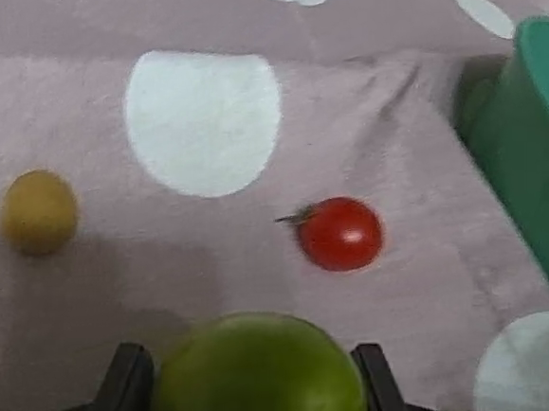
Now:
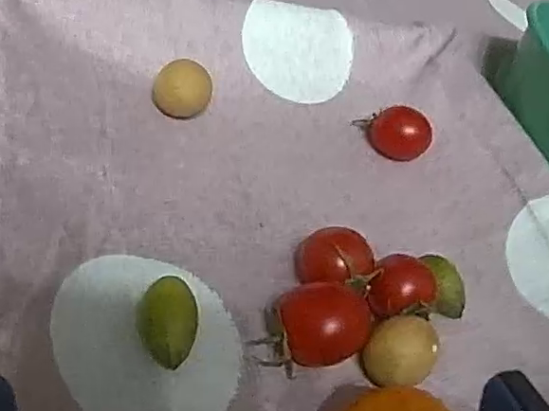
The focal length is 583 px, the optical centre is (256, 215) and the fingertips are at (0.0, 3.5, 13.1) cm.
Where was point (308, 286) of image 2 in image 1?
out of view
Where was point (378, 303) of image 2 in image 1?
out of view
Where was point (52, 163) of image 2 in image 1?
out of view
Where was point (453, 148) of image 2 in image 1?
[411, 248]
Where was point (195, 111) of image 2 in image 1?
[56, 243]
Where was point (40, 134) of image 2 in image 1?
out of view
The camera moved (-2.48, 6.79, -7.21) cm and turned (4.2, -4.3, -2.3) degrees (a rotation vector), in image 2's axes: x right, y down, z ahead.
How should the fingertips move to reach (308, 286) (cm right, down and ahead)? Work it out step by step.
Same point in image 1: out of view, so can't triangulate
Depth ≈ 19.7 cm
Right of the camera = (x - centre x) * depth / focal length = (308 - 256) * 19.7 / 583 = 1.8 cm
Down from the camera = (y - centre y) * depth / focal length = (286 - 215) * 19.7 / 583 = 2.4 cm
Offset = (right, down, depth) - fingertips = (1.8, 2.4, 19.7) - (0.0, 3.5, 13.1) = (1.8, -1.1, 6.6) cm
Between the fingers? no
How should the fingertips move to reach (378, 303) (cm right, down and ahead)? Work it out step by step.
Same point in image 1: out of view, so can't triangulate
Depth ≈ 20.8 cm
Right of the camera ≈ 4.5 cm
Down from the camera ≈ 3.2 cm
Offset = (right, down, depth) - fingertips = (4.5, 3.2, 20.8) - (0.0, 3.5, 13.1) = (4.5, -0.3, 7.7) cm
Between the fingers? no
